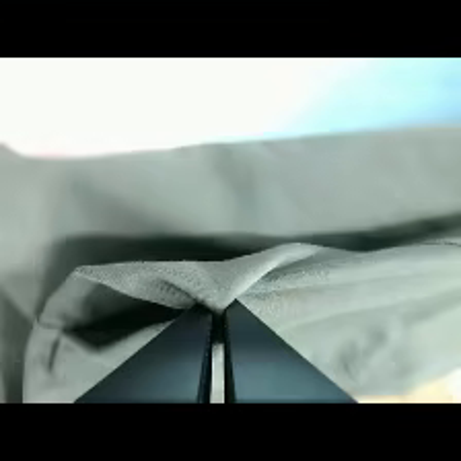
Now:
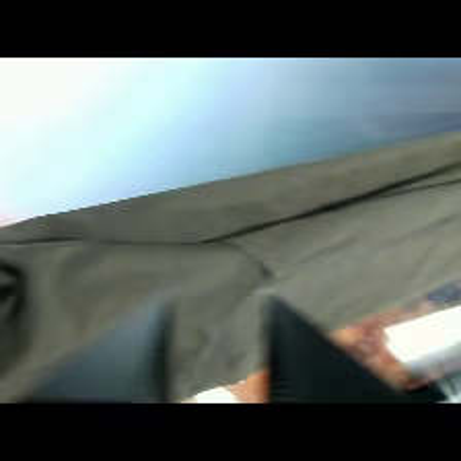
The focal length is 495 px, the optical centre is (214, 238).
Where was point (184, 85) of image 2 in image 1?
out of view
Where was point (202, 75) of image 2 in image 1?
out of view
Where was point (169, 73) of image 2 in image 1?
out of view
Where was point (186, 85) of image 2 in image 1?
out of view
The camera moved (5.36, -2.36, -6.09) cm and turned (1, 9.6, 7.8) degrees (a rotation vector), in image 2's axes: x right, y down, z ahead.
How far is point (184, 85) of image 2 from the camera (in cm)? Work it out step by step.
Match in image 1: out of view, so can't triangulate
Depth by eye: about 29.8 cm
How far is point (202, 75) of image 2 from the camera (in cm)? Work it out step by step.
Match in image 1: out of view, so can't triangulate
Depth by eye: about 30.1 cm
